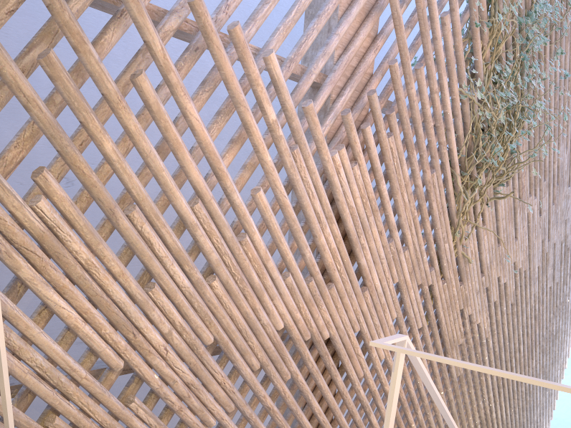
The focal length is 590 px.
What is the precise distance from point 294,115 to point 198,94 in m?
0.32

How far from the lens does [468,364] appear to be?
101 centimetres

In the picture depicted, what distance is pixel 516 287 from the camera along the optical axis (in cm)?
400

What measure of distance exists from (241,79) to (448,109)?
119cm

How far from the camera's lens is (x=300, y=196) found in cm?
192

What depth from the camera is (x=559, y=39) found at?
3.68m

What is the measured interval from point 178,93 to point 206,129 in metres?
0.19

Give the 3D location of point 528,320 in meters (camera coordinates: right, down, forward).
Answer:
(1.77, 0.72, 4.39)

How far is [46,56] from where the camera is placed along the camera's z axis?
48.8 inches

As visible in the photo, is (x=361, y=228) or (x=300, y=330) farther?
(x=361, y=228)

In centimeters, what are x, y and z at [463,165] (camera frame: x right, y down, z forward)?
(79, -19, 294)

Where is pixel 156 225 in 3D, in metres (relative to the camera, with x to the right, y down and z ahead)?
(-0.30, 0.03, 1.46)

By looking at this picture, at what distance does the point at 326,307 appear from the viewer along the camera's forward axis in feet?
6.85

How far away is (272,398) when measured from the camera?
197 centimetres

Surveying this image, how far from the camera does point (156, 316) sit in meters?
1.45

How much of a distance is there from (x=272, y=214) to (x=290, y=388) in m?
0.64

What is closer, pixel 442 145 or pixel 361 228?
pixel 361 228

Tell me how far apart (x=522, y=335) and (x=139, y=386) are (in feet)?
11.9

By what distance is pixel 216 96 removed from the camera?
12.3ft

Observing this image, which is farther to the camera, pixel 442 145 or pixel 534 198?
pixel 534 198

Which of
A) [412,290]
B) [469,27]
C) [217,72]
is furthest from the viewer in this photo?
[469,27]

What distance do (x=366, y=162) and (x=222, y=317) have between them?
36.3 inches

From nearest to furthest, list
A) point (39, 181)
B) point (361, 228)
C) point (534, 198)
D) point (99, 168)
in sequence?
point (39, 181)
point (99, 168)
point (361, 228)
point (534, 198)
